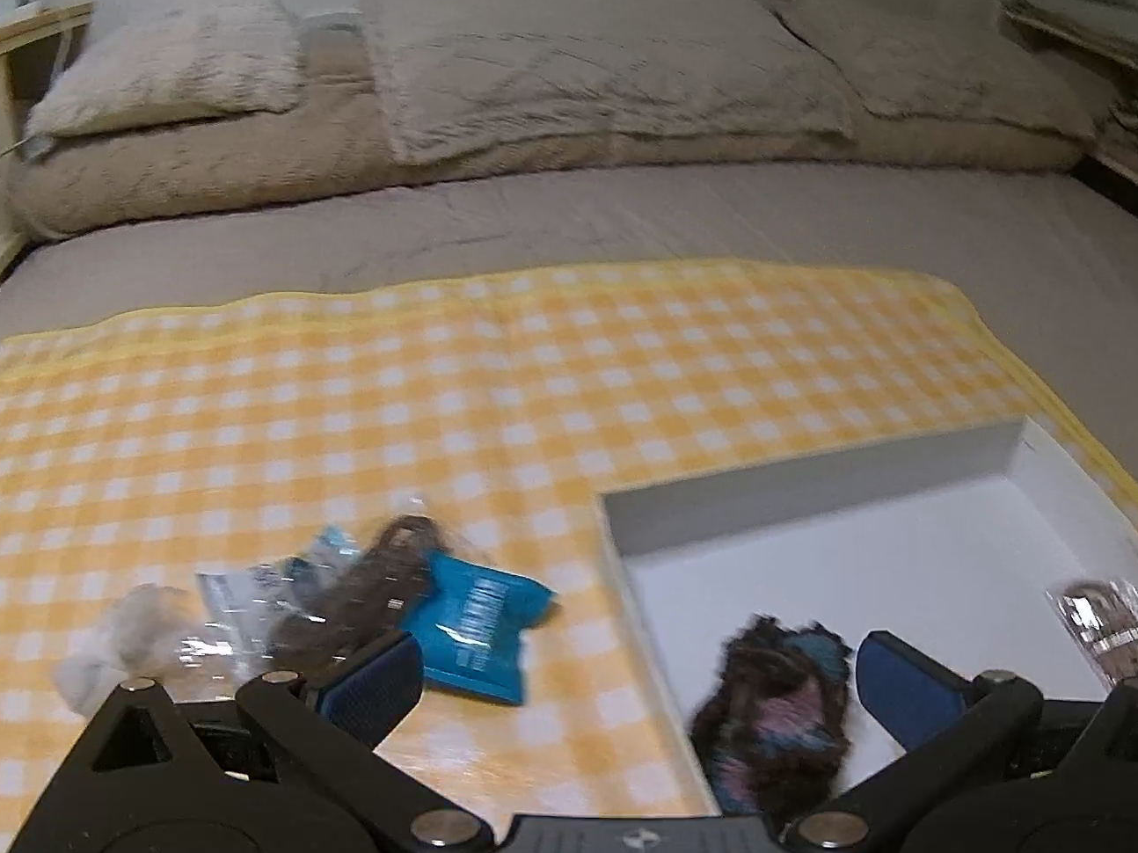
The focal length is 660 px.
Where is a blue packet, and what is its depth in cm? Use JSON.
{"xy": [467, 625], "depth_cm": 28.1}
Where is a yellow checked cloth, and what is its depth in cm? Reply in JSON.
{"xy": [159, 447], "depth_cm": 35.1}
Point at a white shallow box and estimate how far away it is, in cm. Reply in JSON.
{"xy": [941, 538], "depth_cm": 37.4}
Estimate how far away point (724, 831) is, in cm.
6.2
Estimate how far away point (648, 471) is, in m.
0.398
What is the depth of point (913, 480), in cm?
39.4
